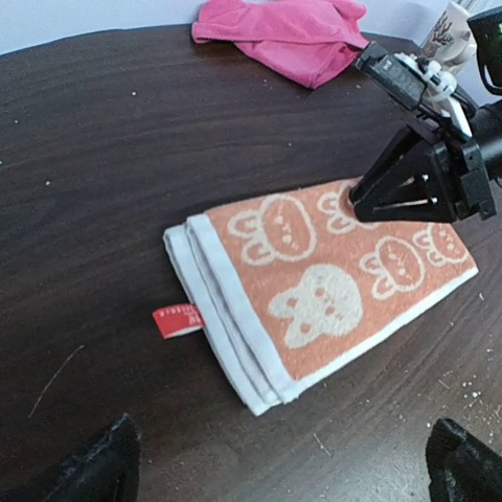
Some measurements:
Question: If you want to line up with the pink towel at (306, 39), is it a left or a right move?
Answer: Right

Question: How far away from the fingertips is the cloth at (299, 287), in cm? Round it. Don't use digits.
Answer: Fourteen centimetres

Question: How far ahead of the fingertips is the pink towel at (306, 39), measured along the gripper's pointing direction, in cm? Round it. Don't use digits.
Answer: Thirty-nine centimetres

